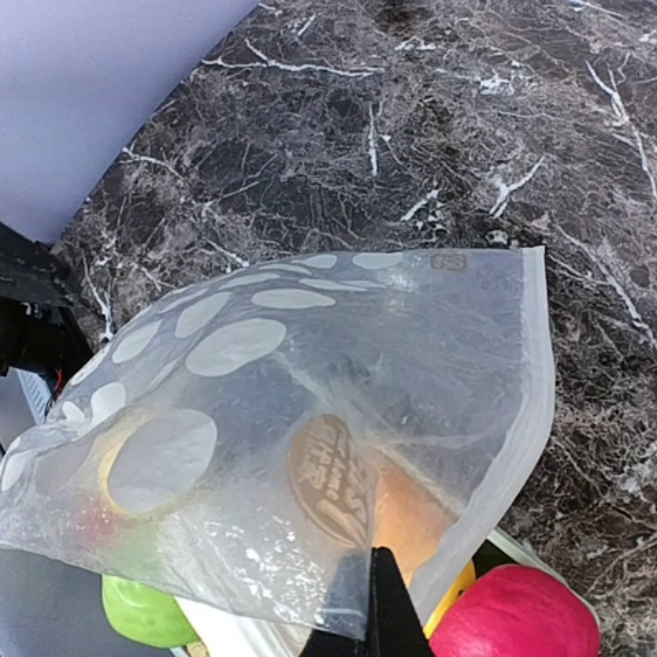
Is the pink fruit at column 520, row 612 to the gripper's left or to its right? Right
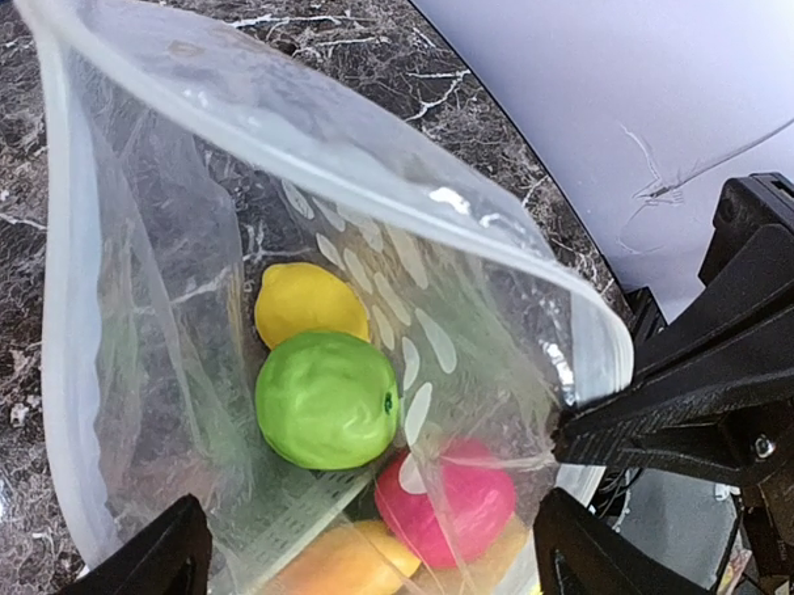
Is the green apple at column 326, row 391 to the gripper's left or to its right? Left
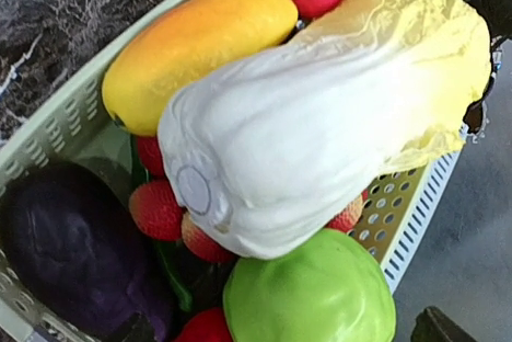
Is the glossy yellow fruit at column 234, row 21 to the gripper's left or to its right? Left
